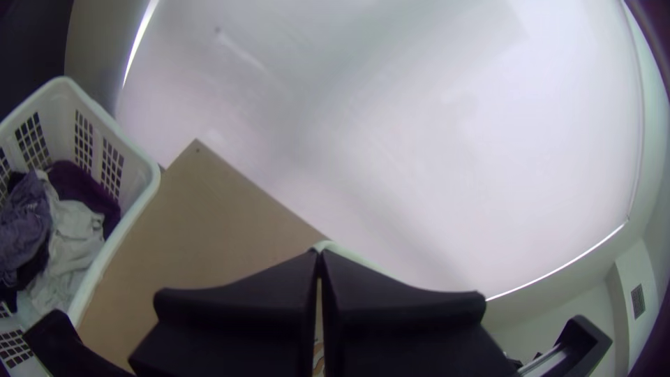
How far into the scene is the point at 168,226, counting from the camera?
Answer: About 36.1 centimeters.
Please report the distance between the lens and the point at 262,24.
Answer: Depth: 41.7 centimeters.
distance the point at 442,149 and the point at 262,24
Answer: Straight line: 50.5 centimeters.
